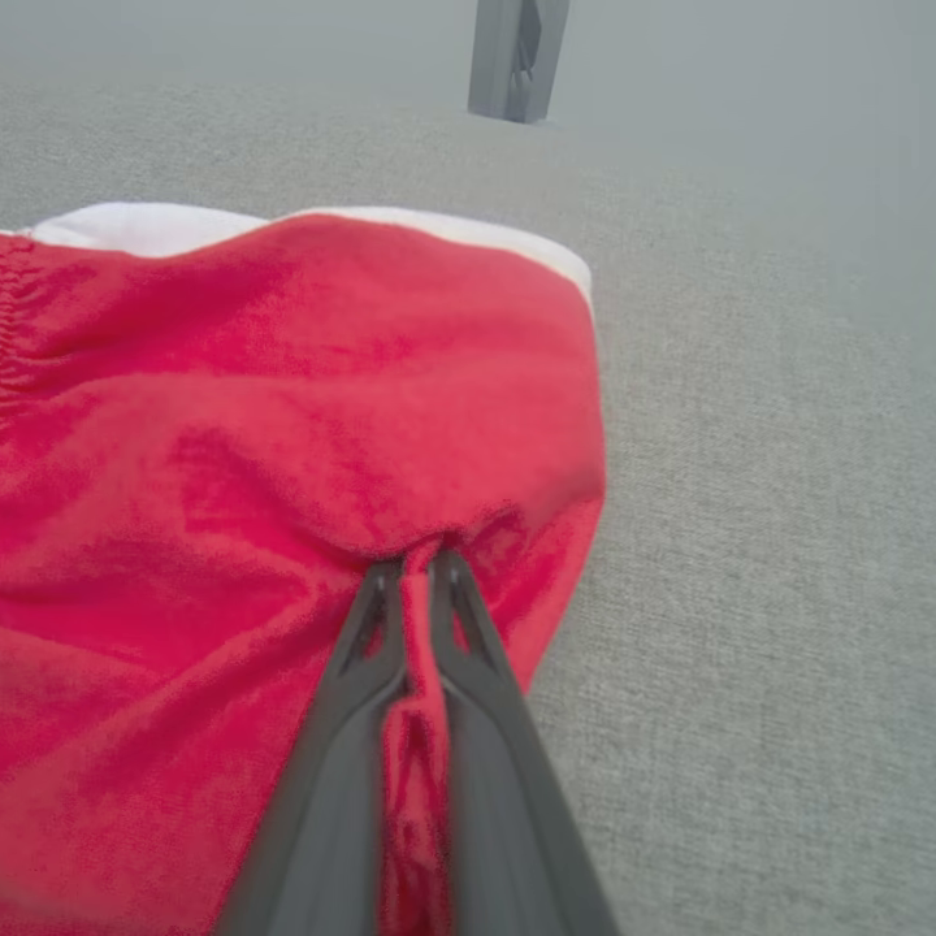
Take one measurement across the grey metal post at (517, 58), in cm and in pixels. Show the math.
Actual span ≈ 6.9 cm
Edge pixels: (474, 54), (556, 62)
Span in the image = √((556 − 474)² + (62 − 54)²) = 82 px
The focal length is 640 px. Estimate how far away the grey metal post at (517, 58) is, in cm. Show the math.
Distance = focal length × actual span / span in the image = 640 × 6.9 / 82 = 53.9 cm
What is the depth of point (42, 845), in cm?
10.9
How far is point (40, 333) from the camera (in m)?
0.157
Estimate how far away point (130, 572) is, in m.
0.127
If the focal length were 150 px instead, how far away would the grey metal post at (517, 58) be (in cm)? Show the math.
Distance = focal length × actual span / span in the image = 150 × 6.9 / 82 = 12.6 cm
